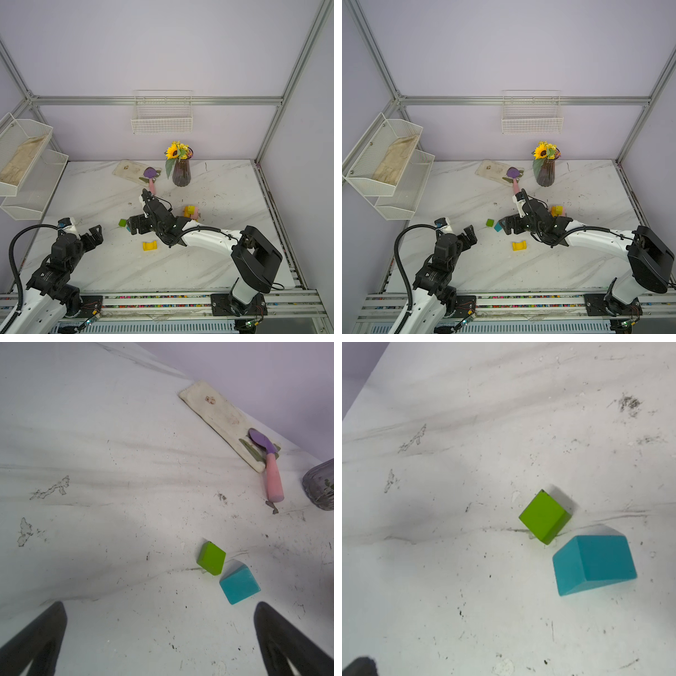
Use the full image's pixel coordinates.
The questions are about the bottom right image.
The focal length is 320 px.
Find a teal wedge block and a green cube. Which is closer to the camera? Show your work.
Teal wedge block: at (595, 565), depth ≈ 21.0 cm
Green cube: at (545, 517), depth ≈ 25.1 cm
Depths: 21.0 < 25.1
Closer: teal wedge block
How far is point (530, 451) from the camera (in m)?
0.298
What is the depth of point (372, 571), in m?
0.341
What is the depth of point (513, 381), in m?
0.341
